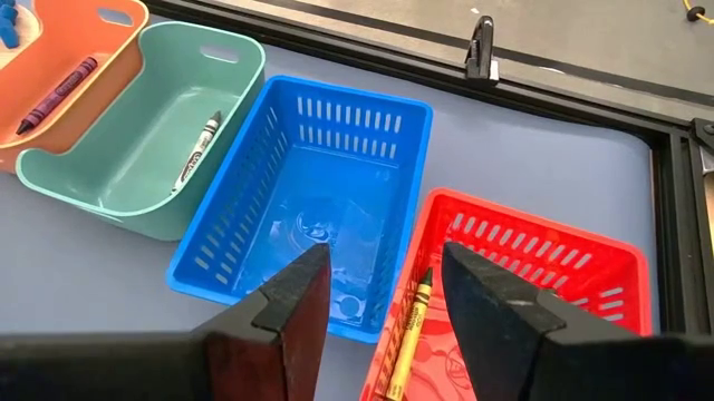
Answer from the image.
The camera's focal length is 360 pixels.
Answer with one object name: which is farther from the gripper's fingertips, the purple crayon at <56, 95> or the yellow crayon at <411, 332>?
purple crayon
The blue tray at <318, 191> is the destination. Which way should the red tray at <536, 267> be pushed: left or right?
left
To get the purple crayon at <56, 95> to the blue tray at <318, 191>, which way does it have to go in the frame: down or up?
down
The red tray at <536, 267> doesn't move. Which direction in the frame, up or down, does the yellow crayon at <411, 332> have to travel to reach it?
up
